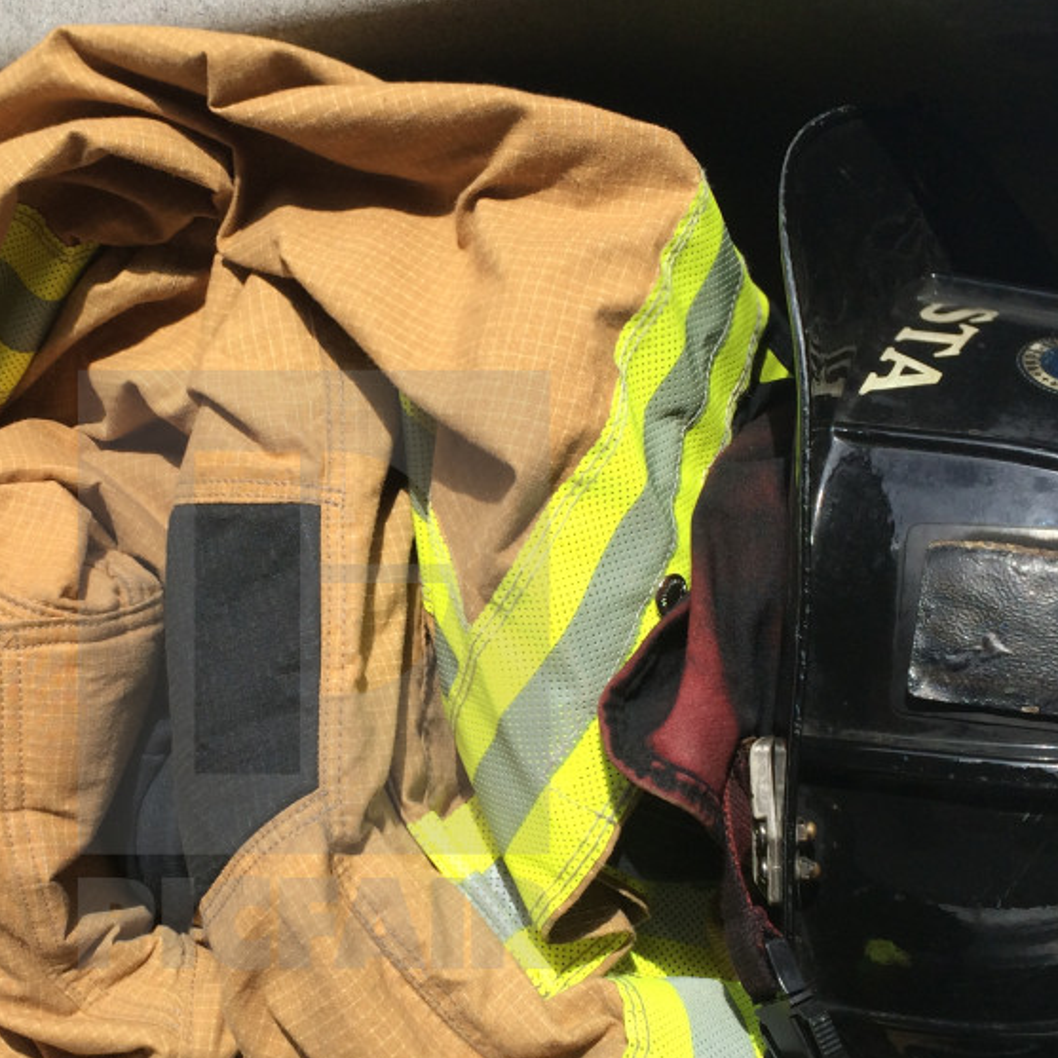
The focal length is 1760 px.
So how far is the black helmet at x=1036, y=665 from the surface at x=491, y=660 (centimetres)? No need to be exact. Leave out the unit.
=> 19
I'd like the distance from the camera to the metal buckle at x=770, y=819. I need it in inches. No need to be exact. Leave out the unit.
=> 25
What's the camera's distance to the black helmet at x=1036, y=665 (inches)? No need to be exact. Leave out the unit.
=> 23
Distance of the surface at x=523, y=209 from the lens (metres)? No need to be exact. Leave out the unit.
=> 0.67
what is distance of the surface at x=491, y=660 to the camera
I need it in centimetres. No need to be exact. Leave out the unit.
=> 67
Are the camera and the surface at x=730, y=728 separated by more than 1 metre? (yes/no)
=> no
